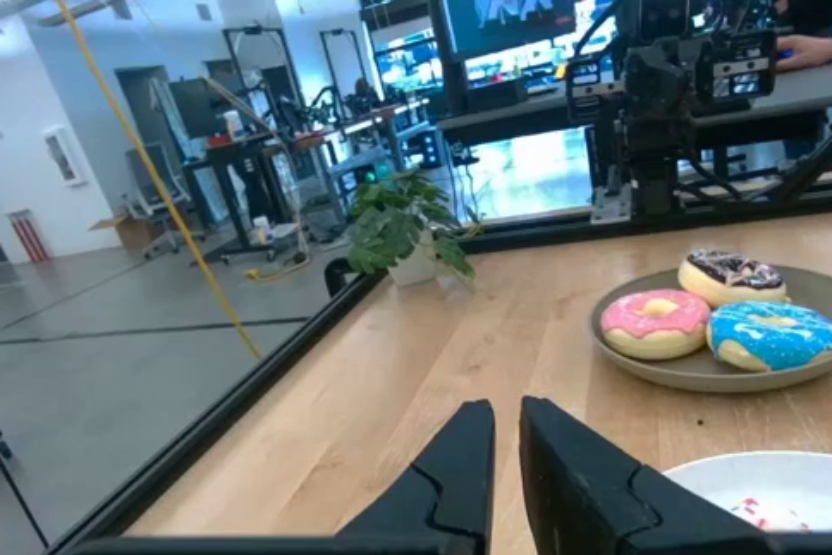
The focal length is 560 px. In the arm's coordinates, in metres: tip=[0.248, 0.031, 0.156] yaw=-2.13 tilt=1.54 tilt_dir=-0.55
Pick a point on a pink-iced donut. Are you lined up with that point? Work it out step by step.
Pink-iced donut: pixel (655, 320)
Spot straight below the gripper: below the image
Offset right in the image ≈ 0.124 m
Offset up in the image ≈ 0.298 m
Image right, in the arm's axes = (cos(yaw), sin(yaw)) = (cos(-2.13), sin(-2.13)) = (-0.531, -0.848)
Image up, in the arm's axes = (-sin(yaw), cos(yaw)) = (0.848, -0.531)
Move = offset right × image right + offset up × image up = 0.124 × (-0.531, -0.848) + 0.298 × (0.848, -0.531) = (0.187, -0.263) m
New position = tip + move = (0.248, 0.031) + (0.187, -0.263) = (0.435, -0.232) m
Distance to move = √(0.187² + (-0.263)²) = 0.323 m
Lined up (within 0.02 m)? 0.323 ≥ 0.02, so no
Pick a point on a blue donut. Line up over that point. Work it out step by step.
Blue donut: pixel (784, 334)
Spot straight below the gripper: below the image
Offset right in the image ≈ 0.187 m
Offset up in the image ≈ 0.236 m
Image right, in the arm's axes = (cos(yaw), sin(yaw)) = (cos(-2.13), sin(-2.13)) = (-0.531, -0.848)
Image up, in the arm's axes = (-sin(yaw), cos(yaw)) = (0.848, -0.531)
Move = offset right × image right + offset up × image up = 0.187 × (-0.531, -0.848) + 0.236 × (0.848, -0.531) = (0.101, -0.284) m
New position = tip + move = (0.248, 0.031) + (0.101, -0.284) = (0.349, -0.253) m
Distance to move = √(0.101² + (-0.284)²) = 0.301 m
Lined up before moving (within 0.02 m)? 0.301 ≥ 0.02, so no
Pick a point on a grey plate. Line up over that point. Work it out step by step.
Grey plate: pixel (674, 372)
Spot straight below the gripper: below the image
Offset right in the image ≈ 0.114 m
Offset up in the image ≈ 0.236 m
Image right, in the arm's axes = (cos(yaw), sin(yaw)) = (cos(-2.13), sin(-2.13)) = (-0.531, -0.848)
Image up, in the arm's axes = (-sin(yaw), cos(yaw)) = (0.848, -0.531)
Move = offset right × image right + offset up × image up = 0.114 × (-0.531, -0.848) + 0.236 × (0.848, -0.531) = (0.140, -0.222) m
New position = tip + move = (0.248, 0.031) + (0.140, -0.222) = (0.388, -0.191) m
Distance to move = √(0.140² + (-0.222)²) = 0.262 m
Lined up before moving (within 0.02 m)? 0.262 ≥ 0.02, so no
